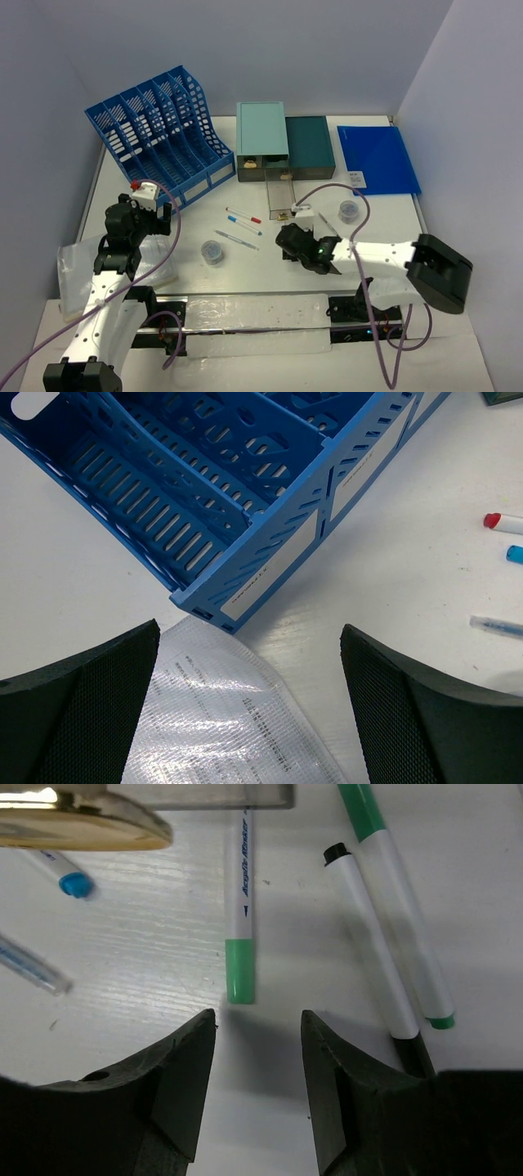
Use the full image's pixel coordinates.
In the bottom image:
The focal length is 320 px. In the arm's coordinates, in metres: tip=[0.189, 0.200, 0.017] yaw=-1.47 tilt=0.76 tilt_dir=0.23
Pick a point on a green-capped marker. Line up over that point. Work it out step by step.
Green-capped marker: pixel (239, 923)
Where the gripper would land: (260, 1012)
Offset right in the picture ≈ -0.010 m
Offset up in the picture ≈ 0.044 m
Picture right, in the arm's axes = (cos(yaw), sin(yaw)) = (cos(-1.47), sin(-1.47)) = (0.101, -0.995)
Picture up, in the arm's axes = (-sin(yaw), cos(yaw)) = (0.995, 0.101)
Move = offset right · picture right + offset up · picture up = -0.010 · (0.101, -0.995) + 0.044 · (0.995, 0.101) = (0.043, 0.014) m
New position = tip + move = (0.189, 0.200) + (0.043, 0.014) = (0.232, 0.214) m
Length of the move = √(0.043² + 0.014²) = 0.045 m
Lined up before moving (within 0.02 m)? 0.045 ≥ 0.02, so no
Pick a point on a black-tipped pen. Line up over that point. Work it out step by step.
Black-tipped pen: pixel (368, 938)
Where the gripper would land: (260, 1012)
Offset right in the picture ≈ 0.051 m
Offset up in the picture ≈ 0.037 m
Picture right, in the arm's axes = (cos(yaw), sin(yaw)) = (cos(-1.47), sin(-1.47)) = (0.101, -0.995)
Picture up, in the arm's axes = (-sin(yaw), cos(yaw)) = (0.995, 0.101)
Move = offset right · picture right + offset up · picture up = 0.051 · (0.101, -0.995) + 0.037 · (0.995, 0.101) = (0.042, -0.047) m
New position = tip + move = (0.189, 0.200) + (0.042, -0.047) = (0.231, 0.153) m
Length of the move = √(0.042² + (-0.047)²) = 0.063 m
Lined up before moving (within 0.02 m)? 0.063 ≥ 0.02, so no
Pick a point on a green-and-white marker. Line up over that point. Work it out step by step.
Green-and-white marker: pixel (400, 906)
Where the gripper would land: (260, 1012)
Offset right in the picture ≈ 0.066 m
Offset up in the picture ≈ 0.052 m
Picture right, in the arm's axes = (cos(yaw), sin(yaw)) = (cos(-1.47), sin(-1.47)) = (0.101, -0.995)
Picture up, in the arm's axes = (-sin(yaw), cos(yaw)) = (0.995, 0.101)
Move = offset right · picture right + offset up · picture up = 0.066 · (0.101, -0.995) + 0.052 · (0.995, 0.101) = (0.058, -0.060) m
New position = tip + move = (0.189, 0.200) + (0.058, -0.060) = (0.247, 0.140) m
Length of the move = √(0.058² + (-0.060)²) = 0.083 m
Lined up before moving (within 0.02 m)? 0.083 ≥ 0.02, so no
